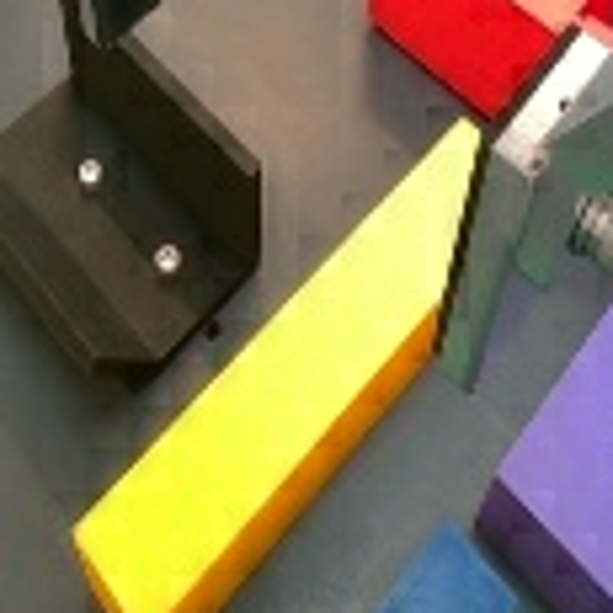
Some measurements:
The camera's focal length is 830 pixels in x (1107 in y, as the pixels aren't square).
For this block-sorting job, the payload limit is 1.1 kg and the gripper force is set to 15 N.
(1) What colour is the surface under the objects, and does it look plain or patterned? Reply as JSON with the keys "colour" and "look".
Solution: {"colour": "grey", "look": "plain"}
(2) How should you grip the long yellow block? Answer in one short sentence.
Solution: Close your jaws on its two long, parallel sides and lift it straight up.
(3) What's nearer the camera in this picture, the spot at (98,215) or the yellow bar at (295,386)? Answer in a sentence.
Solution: Out of the spot at (98,215) and the yellow bar at (295,386), closest to the camera is the yellow bar.
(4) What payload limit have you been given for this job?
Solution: 1.1 kg
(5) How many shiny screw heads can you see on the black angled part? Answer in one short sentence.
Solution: There are two shiny screw heads on it.
